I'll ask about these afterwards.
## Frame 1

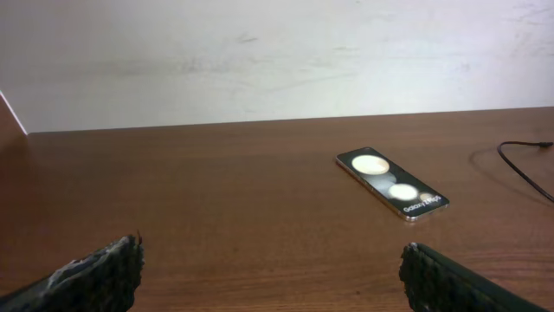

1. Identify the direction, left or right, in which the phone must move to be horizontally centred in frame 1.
Left
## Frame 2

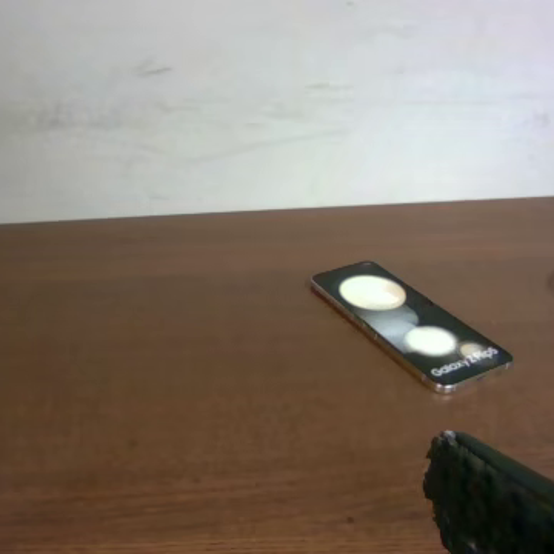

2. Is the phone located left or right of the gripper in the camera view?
Right
